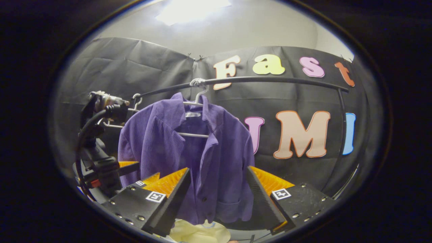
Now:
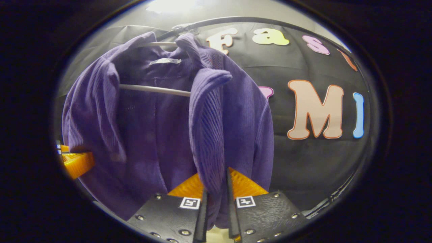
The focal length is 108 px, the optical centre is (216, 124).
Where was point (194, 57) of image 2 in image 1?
[206, 124]
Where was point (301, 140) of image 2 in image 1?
[285, 159]
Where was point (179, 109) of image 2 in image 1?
[197, 145]
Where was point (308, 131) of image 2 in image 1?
[291, 152]
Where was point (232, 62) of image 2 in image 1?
[229, 115]
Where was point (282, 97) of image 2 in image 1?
[271, 126]
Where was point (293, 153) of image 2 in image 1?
[279, 169]
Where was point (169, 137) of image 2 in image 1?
[192, 158]
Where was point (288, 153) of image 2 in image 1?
[274, 169]
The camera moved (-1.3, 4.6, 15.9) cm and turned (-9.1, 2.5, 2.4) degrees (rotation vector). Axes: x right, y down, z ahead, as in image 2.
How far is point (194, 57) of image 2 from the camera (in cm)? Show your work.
In image 1: (206, 124)
Lens distortion: too large to triangulate
Depth ≈ 9.6 cm
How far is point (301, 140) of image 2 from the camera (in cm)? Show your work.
In image 1: (285, 159)
Lens distortion: too large to triangulate
Depth ≈ 38.3 cm
